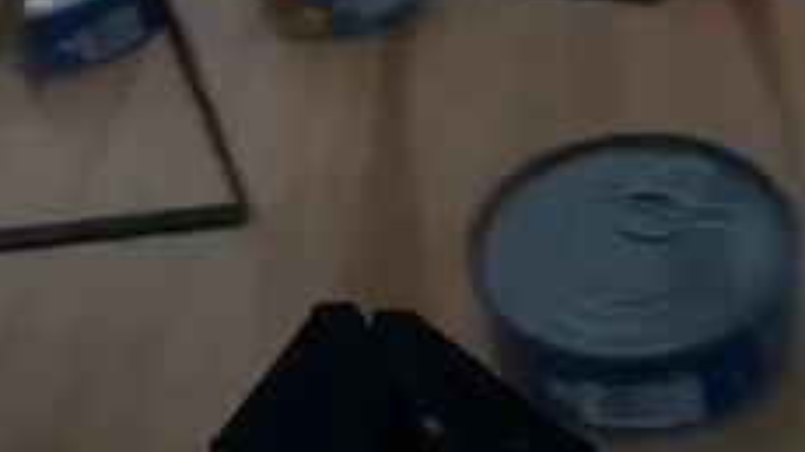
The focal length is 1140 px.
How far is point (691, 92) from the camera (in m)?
0.387
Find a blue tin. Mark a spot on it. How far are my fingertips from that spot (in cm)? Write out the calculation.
Where the fingertips would meet: pixel (388, 369), depth ≈ 11.0 cm
Blue tin: pixel (638, 271), depth ≈ 29.2 cm
Ahead = object depth − fingertip depth = 29.2 − 11.0 = 18.2 cm
Right of the fingertips ≈ 8.1 cm
Down from the fingertips ≈ 0.7 cm
Total distance = √(ahead² + right² + down²) = √(18.2² + 8.1² + 0.7²) = 19.9 cm
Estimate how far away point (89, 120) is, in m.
0.477
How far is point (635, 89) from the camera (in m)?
0.397
